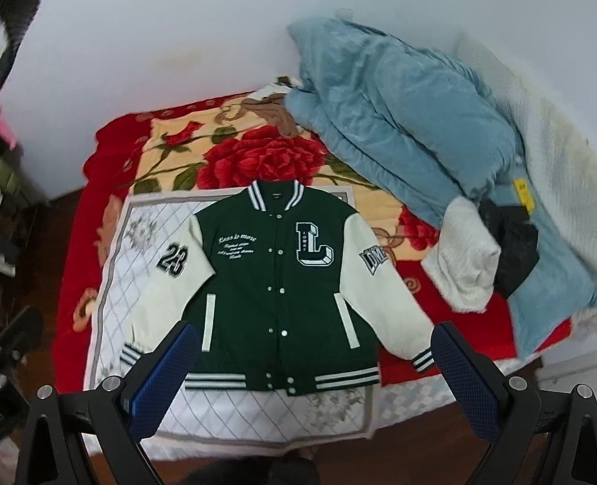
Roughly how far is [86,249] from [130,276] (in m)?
0.27

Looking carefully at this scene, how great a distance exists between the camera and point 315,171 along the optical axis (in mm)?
1033

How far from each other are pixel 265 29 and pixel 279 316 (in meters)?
1.22

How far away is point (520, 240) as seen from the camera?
696 millimetres

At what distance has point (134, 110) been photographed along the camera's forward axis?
118.1 centimetres

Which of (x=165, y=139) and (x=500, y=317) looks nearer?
(x=500, y=317)

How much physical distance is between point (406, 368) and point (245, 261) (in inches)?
22.94

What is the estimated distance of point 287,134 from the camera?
1.12 m

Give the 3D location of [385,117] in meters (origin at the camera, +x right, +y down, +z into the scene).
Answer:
(0.307, -0.453, 0.888)

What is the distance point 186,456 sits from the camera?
577mm

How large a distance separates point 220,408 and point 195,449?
164 mm

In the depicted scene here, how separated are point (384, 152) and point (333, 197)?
0.795 feet

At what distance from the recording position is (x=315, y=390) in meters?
0.65

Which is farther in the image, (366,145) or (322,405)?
(366,145)

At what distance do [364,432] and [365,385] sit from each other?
140 millimetres

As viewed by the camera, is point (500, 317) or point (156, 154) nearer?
point (500, 317)

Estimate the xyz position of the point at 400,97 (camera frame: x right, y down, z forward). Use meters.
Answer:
(0.329, -0.480, 0.775)

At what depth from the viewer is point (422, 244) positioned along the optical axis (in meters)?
0.88

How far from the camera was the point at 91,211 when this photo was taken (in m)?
0.93

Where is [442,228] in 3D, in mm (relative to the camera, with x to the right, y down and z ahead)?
(474, -46, 828)

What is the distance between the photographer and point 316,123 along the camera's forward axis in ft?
3.46
